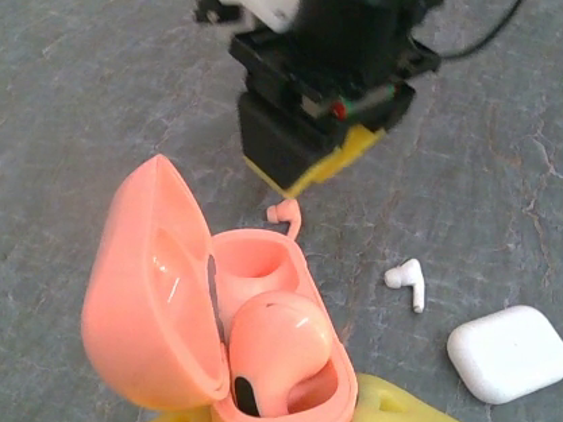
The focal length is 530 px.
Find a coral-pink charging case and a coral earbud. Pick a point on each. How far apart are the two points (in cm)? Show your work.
Coral-pink charging case: at (153, 343), depth ≈ 6.1 cm
Coral earbud: at (280, 329), depth ≈ 7.4 cm
Difference across the image ≈ 1.5 cm
Depth difference = 7.4 - 6.1 = 1.3 cm
Straight-line distance = √(difference across the image² + depth difference²) = √(1.5² + 1.3²) = 2.0 cm
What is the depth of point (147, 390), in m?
0.064
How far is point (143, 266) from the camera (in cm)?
6.6
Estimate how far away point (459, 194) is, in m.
0.367
